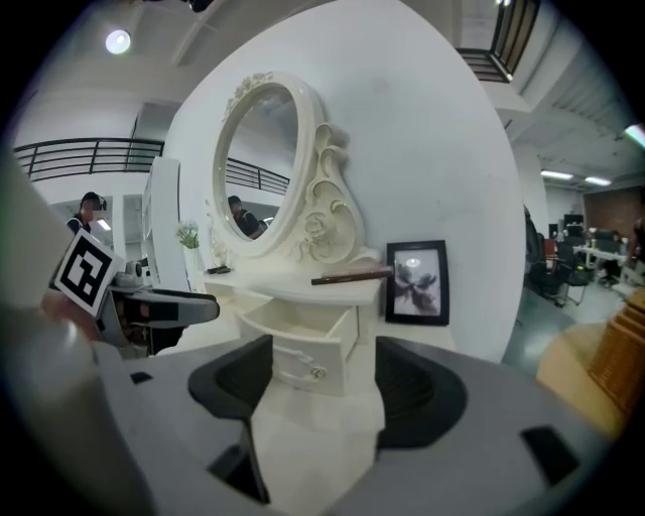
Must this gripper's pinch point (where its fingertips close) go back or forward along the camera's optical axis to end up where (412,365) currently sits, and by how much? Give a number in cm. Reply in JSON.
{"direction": "back", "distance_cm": 5.6}

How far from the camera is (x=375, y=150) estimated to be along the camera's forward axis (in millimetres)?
274

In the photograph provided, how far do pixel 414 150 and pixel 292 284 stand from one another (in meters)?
0.353

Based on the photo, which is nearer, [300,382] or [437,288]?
[300,382]

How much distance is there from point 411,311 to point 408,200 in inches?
8.31

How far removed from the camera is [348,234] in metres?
0.292

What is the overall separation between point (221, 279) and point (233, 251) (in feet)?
0.421

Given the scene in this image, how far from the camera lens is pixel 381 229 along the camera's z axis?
0.974ft

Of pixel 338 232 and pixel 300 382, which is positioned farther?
pixel 338 232

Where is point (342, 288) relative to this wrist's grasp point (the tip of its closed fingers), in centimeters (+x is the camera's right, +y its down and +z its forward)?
(3.3, -1.3, 10.1)

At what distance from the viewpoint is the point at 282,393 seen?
0.439 feet

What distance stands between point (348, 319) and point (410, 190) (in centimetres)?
26.4

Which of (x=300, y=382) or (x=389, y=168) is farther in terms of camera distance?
(x=389, y=168)

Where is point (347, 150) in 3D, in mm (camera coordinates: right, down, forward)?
(54, -251, 301)

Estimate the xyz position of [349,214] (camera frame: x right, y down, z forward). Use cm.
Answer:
(4.9, -8.8, 28.0)

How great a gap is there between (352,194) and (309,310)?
0.836ft

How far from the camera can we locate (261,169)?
0.432 meters

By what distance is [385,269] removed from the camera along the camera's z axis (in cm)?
23.5

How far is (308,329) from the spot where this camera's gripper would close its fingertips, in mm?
170

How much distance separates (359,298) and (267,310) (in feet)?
0.496

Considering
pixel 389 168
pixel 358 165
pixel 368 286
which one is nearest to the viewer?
pixel 368 286

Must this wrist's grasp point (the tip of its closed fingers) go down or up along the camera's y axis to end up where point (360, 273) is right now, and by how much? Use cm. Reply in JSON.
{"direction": "up", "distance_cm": 3.2}

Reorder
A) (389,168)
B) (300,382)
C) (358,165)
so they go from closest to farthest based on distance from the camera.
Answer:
(300,382) < (389,168) < (358,165)

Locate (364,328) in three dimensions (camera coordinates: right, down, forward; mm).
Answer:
(59, 99, 206)

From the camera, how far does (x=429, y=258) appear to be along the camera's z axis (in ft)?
0.802

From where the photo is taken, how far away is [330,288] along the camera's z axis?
216mm

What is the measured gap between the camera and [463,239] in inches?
8.72
